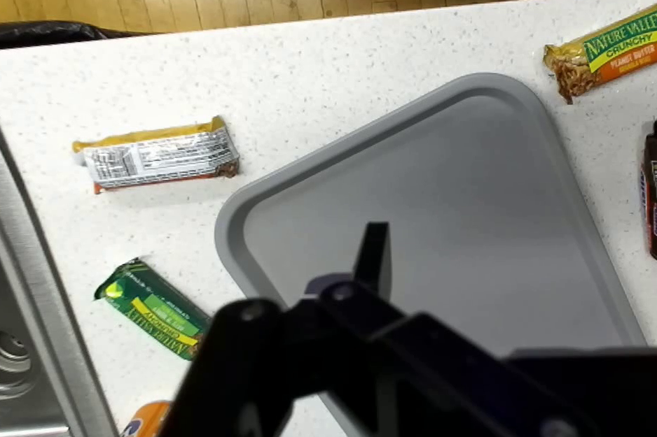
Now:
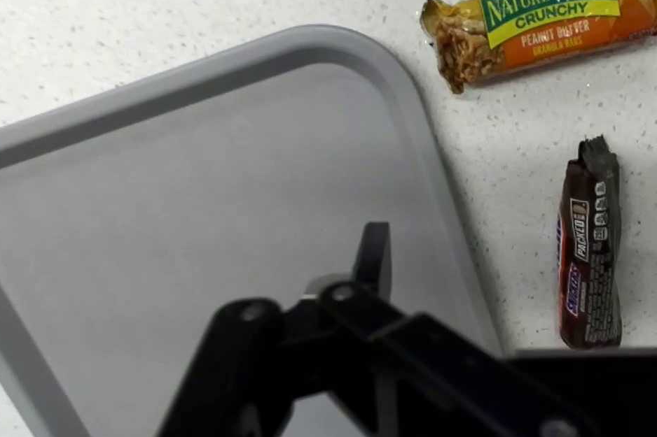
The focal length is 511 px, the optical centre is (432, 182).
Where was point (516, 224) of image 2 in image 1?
[611, 182]
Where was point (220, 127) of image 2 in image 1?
[408, 149]
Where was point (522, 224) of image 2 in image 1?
[615, 182]
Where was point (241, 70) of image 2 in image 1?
[425, 111]
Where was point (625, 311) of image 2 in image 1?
out of view
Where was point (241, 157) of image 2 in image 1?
[423, 167]
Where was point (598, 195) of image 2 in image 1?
out of view
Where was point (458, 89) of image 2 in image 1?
[570, 100]
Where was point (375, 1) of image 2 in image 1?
[505, 50]
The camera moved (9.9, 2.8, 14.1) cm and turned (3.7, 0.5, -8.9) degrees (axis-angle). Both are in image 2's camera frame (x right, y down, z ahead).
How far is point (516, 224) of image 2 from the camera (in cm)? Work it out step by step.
Same point in image 1: (611, 182)
Lens distortion: small
Corrected for the turn = (611, 182) rotated by (-3.7, -0.5, 8.9) degrees = (602, 242)
Shift in x = 602 - 516 = 86 px
Pixels from centre = 602 - 432 = 170 px
Depth = (focal length * move right - pixels from centre * move ahead) / shift = (511 * 9.9 - 170 * 14.1) / 86 = (5058.9 - 2397) / 86 = 2661.9 / 86 = 31.0 cm
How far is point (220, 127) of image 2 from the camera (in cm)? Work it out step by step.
Same point in image 1: (408, 149)
Lens distortion: small
Corrected for the turn = (408, 149) rotated by (-3.7, -0.5, 8.9) degrees = (406, 178)
Shift in x = 406 - 220 = 186 px
Pixels from centre = 406 - 432 = -26 px
Depth = (focal length * move right - pixels from centre * move ahead) / shift = (511 * 9.9 - (-26) * 14.1) / 186 = (5058.9 - (-366.6)) / 186 = 5425.5 / 186 = 29.2 cm
